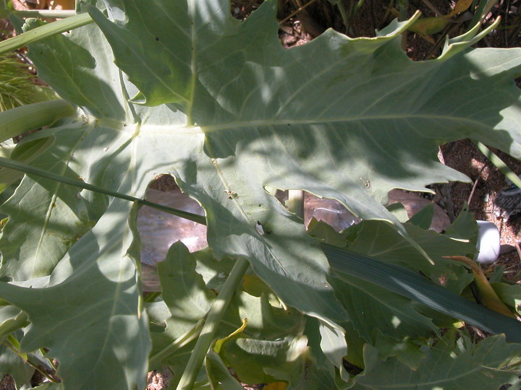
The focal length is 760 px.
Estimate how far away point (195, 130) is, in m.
0.457
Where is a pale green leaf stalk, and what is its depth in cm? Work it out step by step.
Position in the image: (212, 324)
Edges: (181, 389), (244, 258)
Span in pixels = sqrt((244 - 181)^2 + (389 - 258)^2) = 145 px
Actual span: about 8.9 cm
Depth = focal length * actual span / span in pixels = 760 * 8.9 / 145 = 46.6 cm
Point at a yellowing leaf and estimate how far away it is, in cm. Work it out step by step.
Position in the image: (484, 287)
Edges: (461, 256), (511, 317)
Span in pixels = sqrt((511 - 461)^2 + (317 - 256)^2) = 79 px
Actual span: about 5.6 cm
Depth = focal length * actual span / span in pixels = 760 * 5.6 / 79 = 53.9 cm
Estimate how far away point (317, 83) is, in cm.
42.2
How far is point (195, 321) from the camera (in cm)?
49.3
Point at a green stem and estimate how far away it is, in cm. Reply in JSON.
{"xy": [7, 14], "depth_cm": 56.2}
